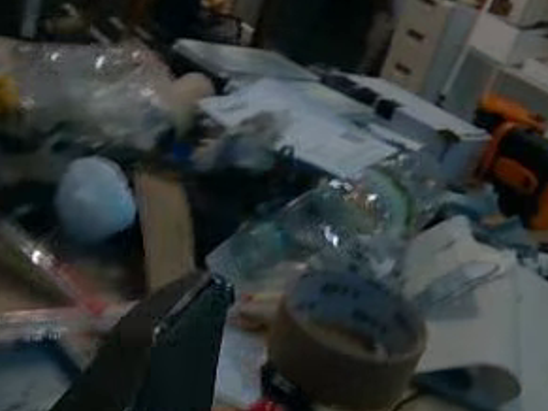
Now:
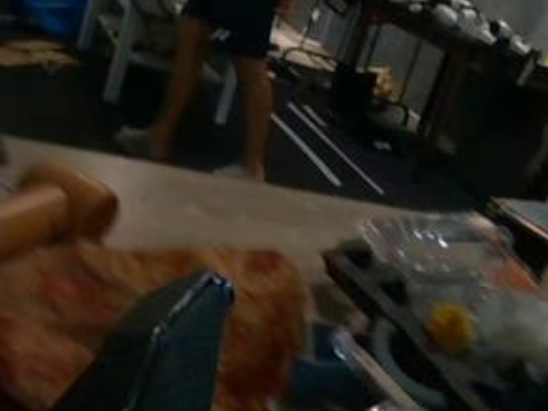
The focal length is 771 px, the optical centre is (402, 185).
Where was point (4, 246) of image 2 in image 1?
out of view
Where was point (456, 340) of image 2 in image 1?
[2, 105]
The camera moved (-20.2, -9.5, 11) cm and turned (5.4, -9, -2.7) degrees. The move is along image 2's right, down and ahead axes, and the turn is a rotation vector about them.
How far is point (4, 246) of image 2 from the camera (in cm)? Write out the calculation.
Match in image 1: out of view, so can't triangulate
Depth ≈ 40.7 cm
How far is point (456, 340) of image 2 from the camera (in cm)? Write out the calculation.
Match in image 1: (2, 105)
Lens distortion: small
Corrected for the turn = (2, 105) rotated by (-5.4, 9, 2.7) degrees = (149, 166)
Disparity in x = 149 - 456 = -307 px
Pixels from centre = 149 - 402 = -253 px
Depth = (focal length × move right - pixels from centre × move ahead) / disparity = (771 × (-20.2) - (-253) × 11) / (-307) = (-15574.2 - (-2783)) / (-307) = -12791.2 / (-307) = 41.7 cm
